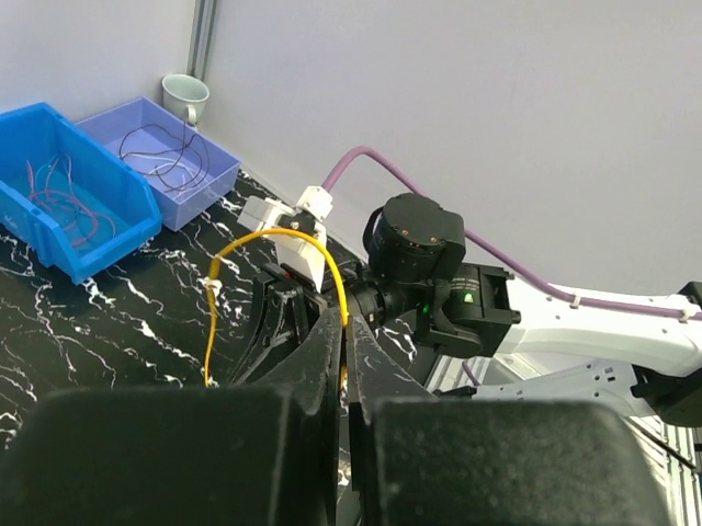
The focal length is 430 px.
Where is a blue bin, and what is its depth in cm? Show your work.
Position in the image: (83, 235)
Edges: (26, 241), (101, 146)
Apparent span = √((101 − 26)² + (241 − 146)²) = 121 px
Actual span ≈ 16.9 cm
Distance = focal length × actual span / apparent span = 430 × 16.9 / 121 = 60.1 cm
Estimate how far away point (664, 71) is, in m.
0.536
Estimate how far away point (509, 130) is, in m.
0.661
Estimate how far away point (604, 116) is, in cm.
59.2
